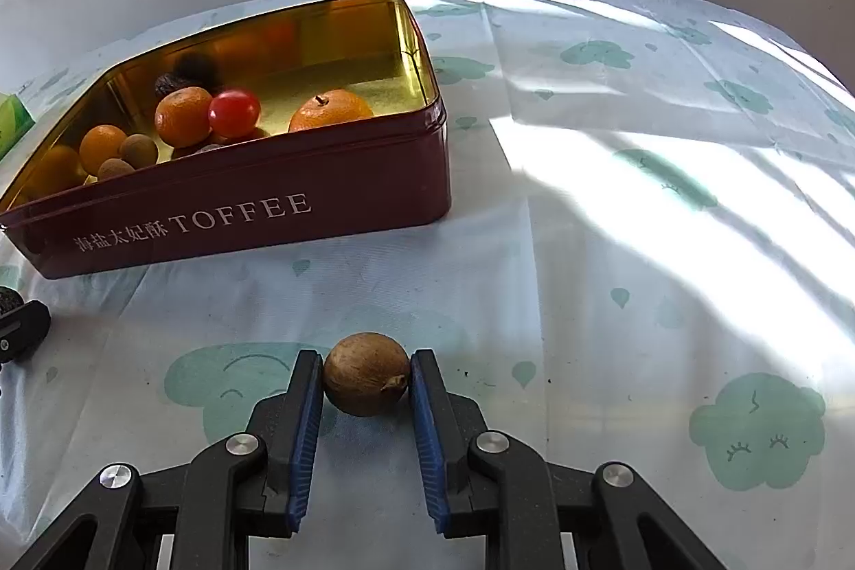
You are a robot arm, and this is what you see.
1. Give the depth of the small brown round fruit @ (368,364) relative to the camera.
4.3 in
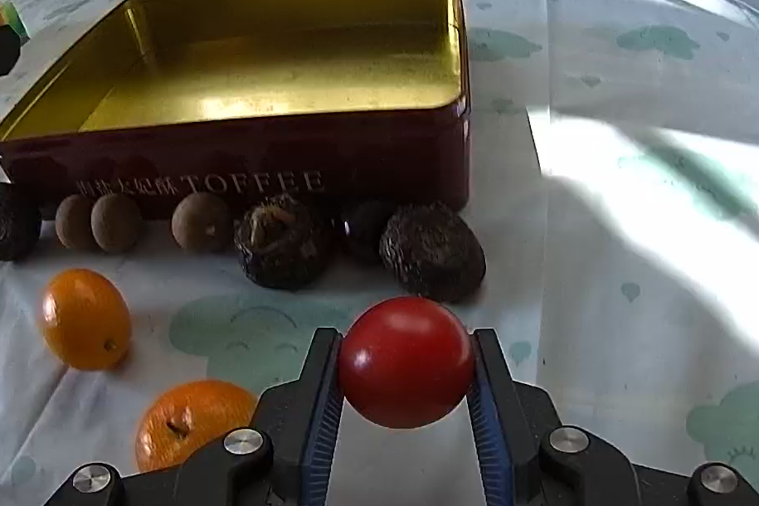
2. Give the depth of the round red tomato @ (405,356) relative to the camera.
3.9 in
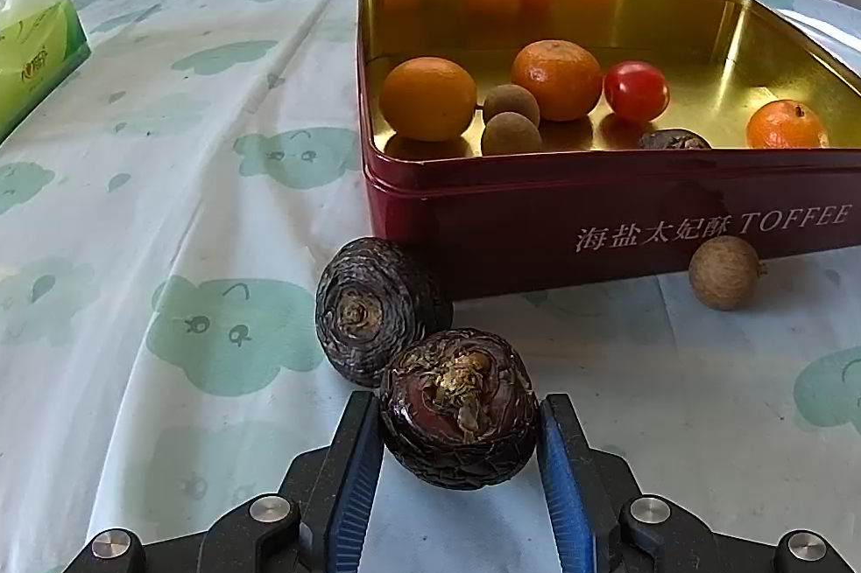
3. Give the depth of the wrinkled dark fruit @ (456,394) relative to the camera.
4.3 in
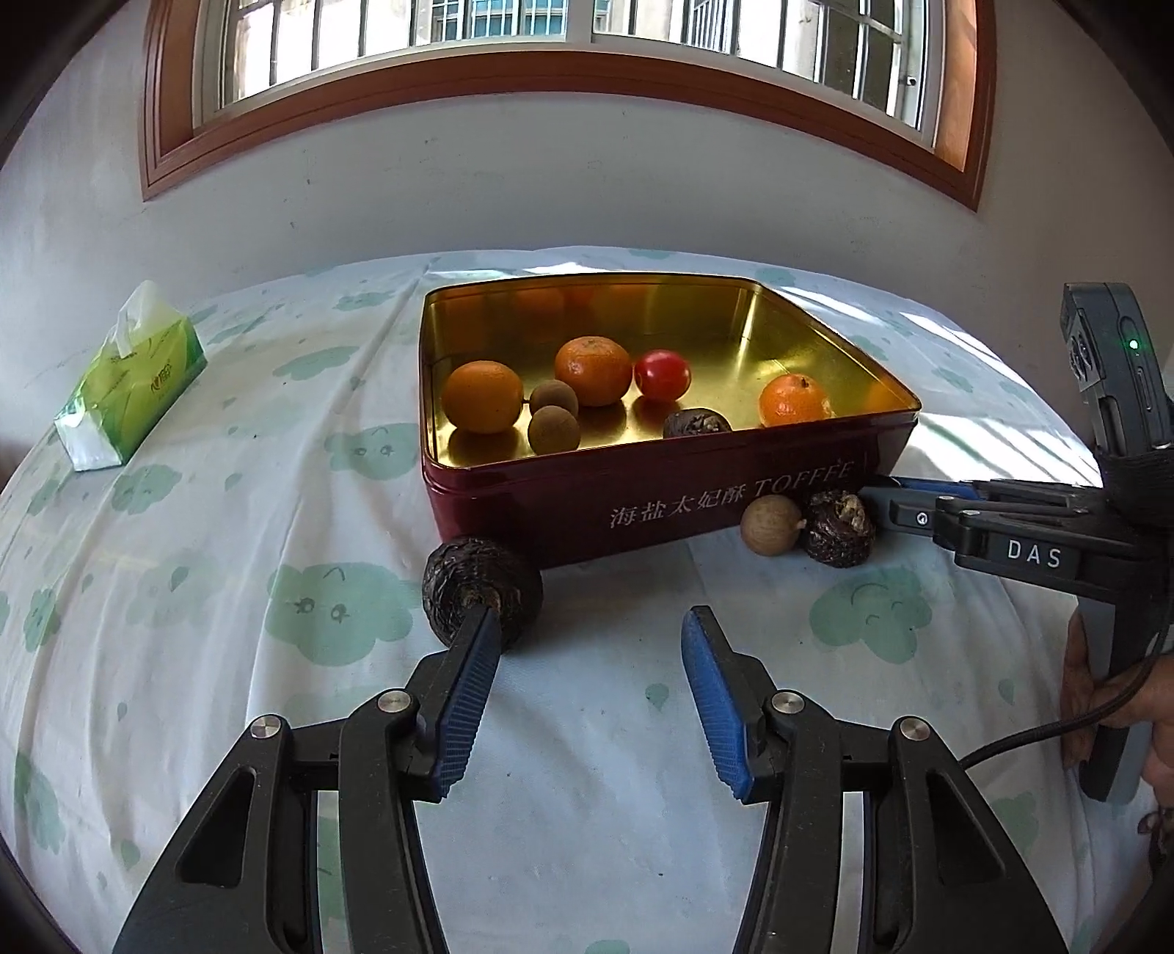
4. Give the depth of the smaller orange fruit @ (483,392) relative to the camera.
7.9 in
